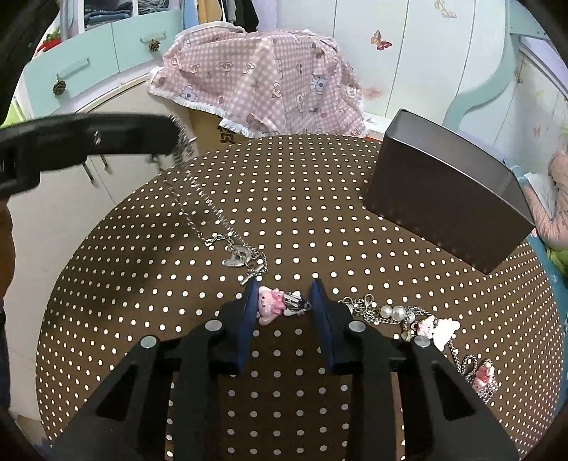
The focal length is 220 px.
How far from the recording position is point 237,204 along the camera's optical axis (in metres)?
0.178

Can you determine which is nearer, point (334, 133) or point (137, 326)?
point (137, 326)

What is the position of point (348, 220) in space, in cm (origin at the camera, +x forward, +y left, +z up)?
(16.7, -5.1, 0.8)

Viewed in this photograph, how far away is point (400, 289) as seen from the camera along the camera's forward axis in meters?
0.129

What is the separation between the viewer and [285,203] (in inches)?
7.04

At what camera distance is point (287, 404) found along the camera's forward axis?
88 millimetres

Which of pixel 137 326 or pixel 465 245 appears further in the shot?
pixel 465 245

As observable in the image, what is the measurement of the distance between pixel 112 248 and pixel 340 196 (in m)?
0.206

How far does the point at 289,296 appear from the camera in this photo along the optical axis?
0.408 feet

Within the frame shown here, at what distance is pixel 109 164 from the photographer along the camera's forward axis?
1.827ft

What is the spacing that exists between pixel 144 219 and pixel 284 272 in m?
0.132

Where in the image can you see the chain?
[222,237]

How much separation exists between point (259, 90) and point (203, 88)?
0.295 metres

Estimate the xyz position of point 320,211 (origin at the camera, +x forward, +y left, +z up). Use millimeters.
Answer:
(173, -29, 16)

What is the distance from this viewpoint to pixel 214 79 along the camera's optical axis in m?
0.636

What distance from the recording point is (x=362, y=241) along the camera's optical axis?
0.508 ft

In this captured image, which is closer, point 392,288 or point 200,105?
point 392,288

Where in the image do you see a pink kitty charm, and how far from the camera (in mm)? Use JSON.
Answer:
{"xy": [269, 306], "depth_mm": 120}

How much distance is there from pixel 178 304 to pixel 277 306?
2.50 inches
